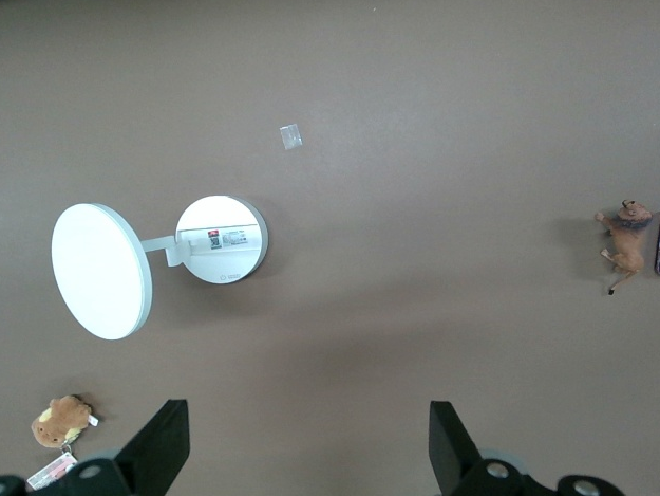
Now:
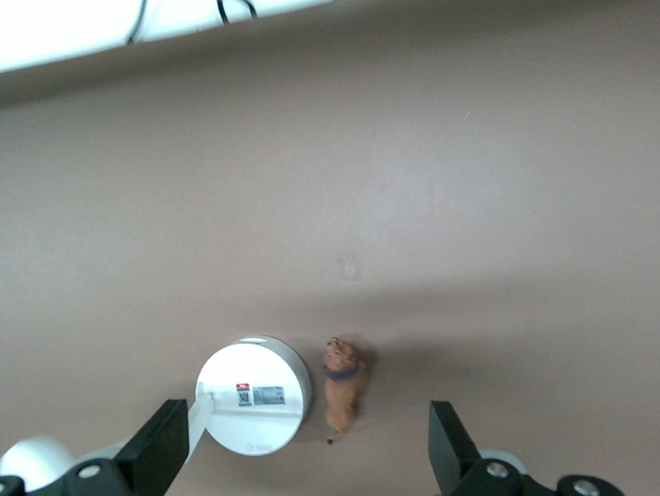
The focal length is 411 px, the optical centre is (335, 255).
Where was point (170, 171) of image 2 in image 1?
[137, 64]
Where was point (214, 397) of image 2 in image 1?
[191, 244]
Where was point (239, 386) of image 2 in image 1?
[210, 233]
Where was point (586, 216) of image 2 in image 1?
[463, 85]
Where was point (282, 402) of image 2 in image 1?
[245, 242]
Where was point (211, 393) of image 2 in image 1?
[189, 241]
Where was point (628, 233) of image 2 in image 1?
[491, 96]
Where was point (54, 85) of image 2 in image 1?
out of view
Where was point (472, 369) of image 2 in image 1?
[387, 207]
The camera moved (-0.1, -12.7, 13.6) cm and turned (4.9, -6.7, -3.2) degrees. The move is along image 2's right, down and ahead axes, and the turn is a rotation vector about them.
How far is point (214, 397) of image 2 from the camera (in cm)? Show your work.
Same point in image 1: (191, 244)
Lens distortion: small
Corrected for the turn = (191, 244) rotated by (-4.9, 6.7, 3.2) degrees = (243, 273)
Parallax in y = 273 - 397 = -124 px
Pixels from centre = 273 - 255 = 18 px
Depth = (focal length * move down - pixels from centre * move ahead) / parallax = (411 * (-12.7) - 18 * 13.6) / (-124) = (-5219.7 - 244.8) / (-124) = -5464.5 / (-124) = 44.1 cm
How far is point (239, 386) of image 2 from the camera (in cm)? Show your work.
Same point in image 1: (210, 233)
Lens distortion: small
Corrected for the turn = (210, 233) rotated by (-4.9, 6.7, 3.2) degrees = (261, 263)
Parallax in y = 263 - 386 = -123 px
Pixels from centre = 263 - 255 = 8 px
Depth = (focal length * move down - pixels from centre * move ahead) / parallax = (411 * (-12.7) - 8 * 13.6) / (-123) = (-5219.7 - 108.8) / (-123) = -5328.5 / (-123) = 43.3 cm
